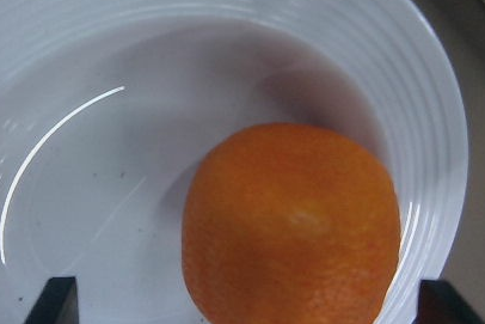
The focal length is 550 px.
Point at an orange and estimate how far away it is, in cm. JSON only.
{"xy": [293, 216], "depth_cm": 16.3}
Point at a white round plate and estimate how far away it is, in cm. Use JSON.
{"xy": [13, 141], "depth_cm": 17.0}
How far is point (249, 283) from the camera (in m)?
0.165
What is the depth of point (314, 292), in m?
0.164
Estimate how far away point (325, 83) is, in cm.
18.5
